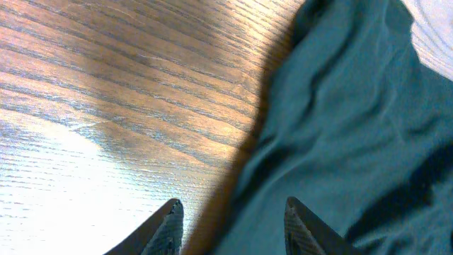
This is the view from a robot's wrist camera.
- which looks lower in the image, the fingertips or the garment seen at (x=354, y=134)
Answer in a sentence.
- The fingertips are lower in the image.
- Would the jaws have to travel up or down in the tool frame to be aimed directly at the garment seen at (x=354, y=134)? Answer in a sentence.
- The gripper should go down.
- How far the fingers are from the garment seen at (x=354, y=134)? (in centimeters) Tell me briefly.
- My estimate: 21.8cm.
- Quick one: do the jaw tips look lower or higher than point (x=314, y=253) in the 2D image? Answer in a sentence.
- The jaw tips are higher in the 2D image.
